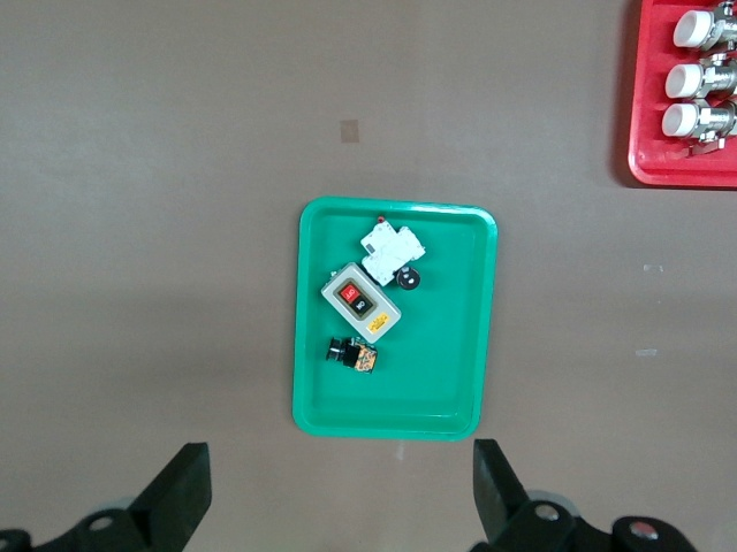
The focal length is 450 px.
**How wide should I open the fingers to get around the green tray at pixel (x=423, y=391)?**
26.1 cm

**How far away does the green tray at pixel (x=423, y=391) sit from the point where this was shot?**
It's roughly 64.8 cm from the lens.

